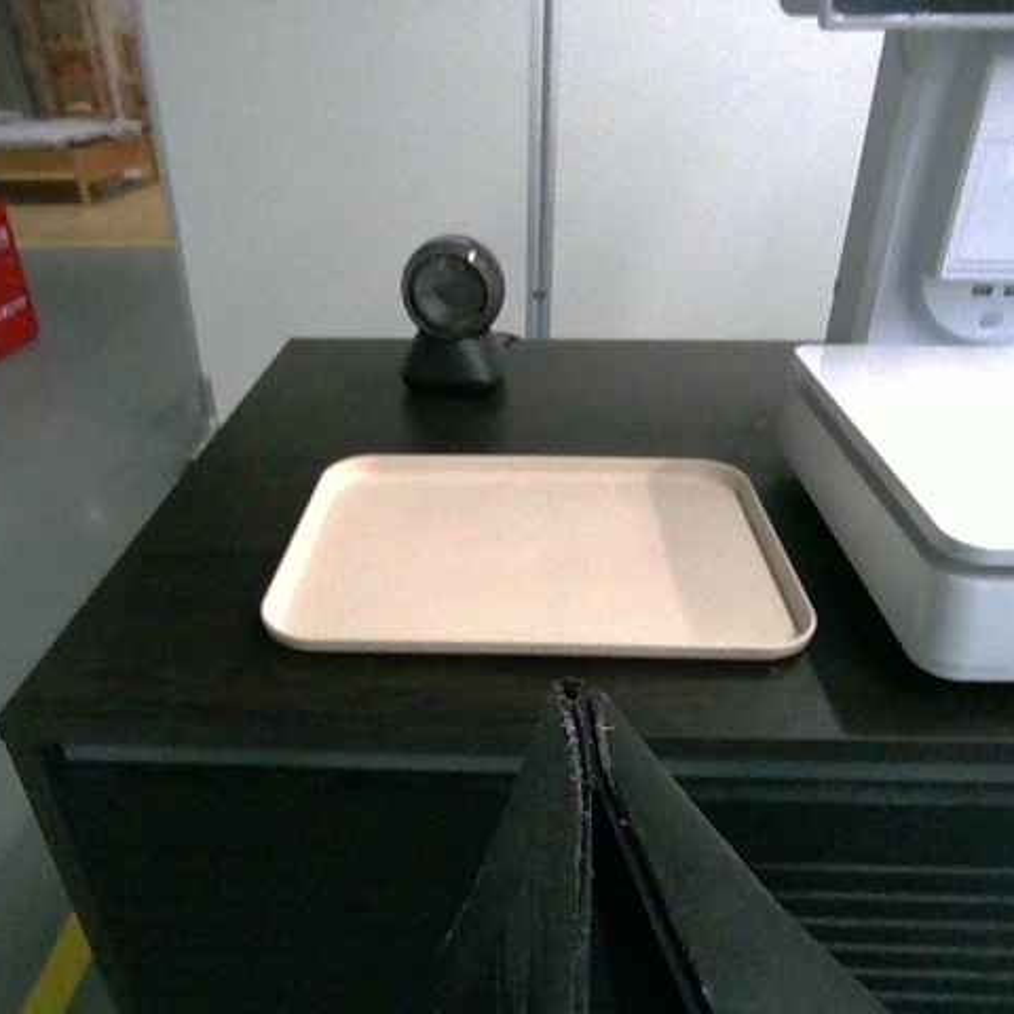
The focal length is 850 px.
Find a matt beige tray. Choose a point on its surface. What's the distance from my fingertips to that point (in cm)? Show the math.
Where the fingertips would meet: pixel (575, 718), depth ~ 10.0 cm
Matt beige tray: pixel (476, 554), depth ~ 53.5 cm
Ahead = object depth - fingertip depth = 53.5 - 10.0 = 43.5 cm
Right of the fingertips ~ -2.5 cm
Down from the fingertips ~ -0.5 cm
Straight-line distance = sqrt(ahead**2 + right**2 + down**2) = sqrt(43.5**2 + (-2.5)**2 + (-0.5)**2) = 43.6 cm
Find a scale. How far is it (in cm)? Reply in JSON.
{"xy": [1002, 191], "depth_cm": 59.2}
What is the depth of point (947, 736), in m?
0.393
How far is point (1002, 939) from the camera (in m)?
0.453
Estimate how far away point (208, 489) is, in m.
0.619
